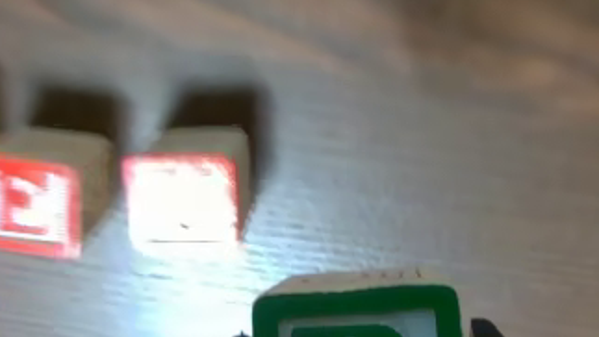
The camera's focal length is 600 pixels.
> Given 80 mm, is point 533,169 nearer the camera than that? Yes or no?
No
> Estimate depth: point 134,60. Measure in millimeters. No need to be exact. Number only.
192
> Camera distance of point 238,39? Measure in millimeters. No need to be exact. Number only.
188
> 470 mm: is point 25,34 farther than that from the camera? Yes or no?
No
> If I'm looking through this camera, how far away is point 316,128? Measure in millimeters. No need to be exact. Number only.
195
